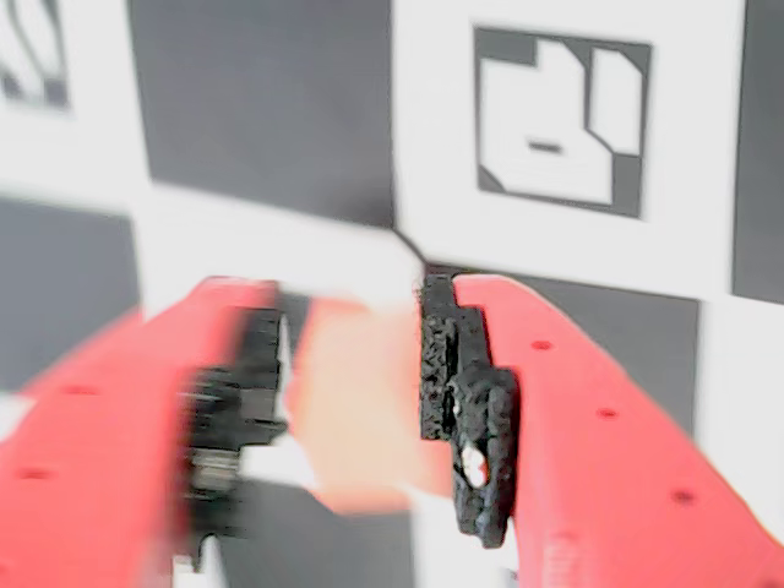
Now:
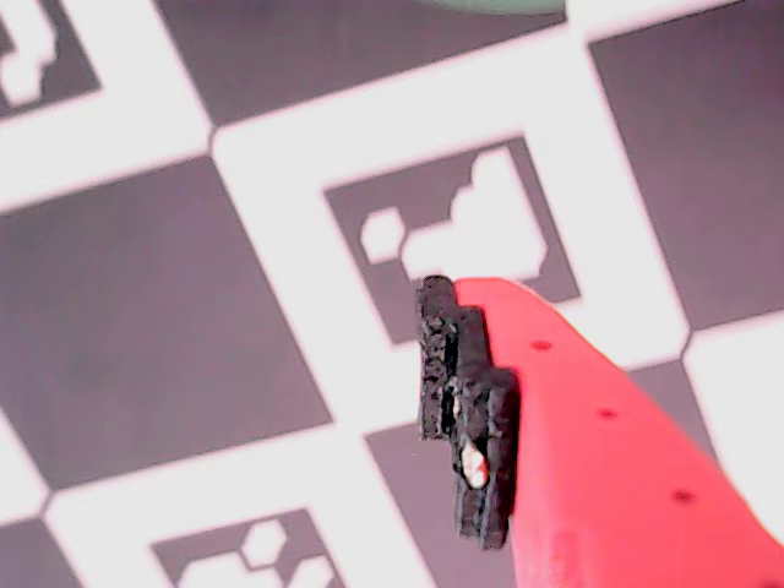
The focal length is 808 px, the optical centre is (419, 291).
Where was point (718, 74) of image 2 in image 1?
out of view
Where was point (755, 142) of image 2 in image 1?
out of view
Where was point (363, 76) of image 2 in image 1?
out of view
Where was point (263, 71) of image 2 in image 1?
out of view
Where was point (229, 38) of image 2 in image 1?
out of view
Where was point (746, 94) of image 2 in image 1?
out of view
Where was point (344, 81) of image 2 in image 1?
out of view
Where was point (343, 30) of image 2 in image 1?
out of view
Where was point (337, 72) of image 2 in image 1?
out of view
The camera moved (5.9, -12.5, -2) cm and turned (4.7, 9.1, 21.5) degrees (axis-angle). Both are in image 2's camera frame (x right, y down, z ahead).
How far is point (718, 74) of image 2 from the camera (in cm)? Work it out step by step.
Match in image 1: out of view, so can't triangulate
Estimated depth ≈ 19.8 cm
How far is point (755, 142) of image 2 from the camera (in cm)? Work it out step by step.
Match in image 1: out of view, so can't triangulate
Estimated depth ≈ 20.3 cm
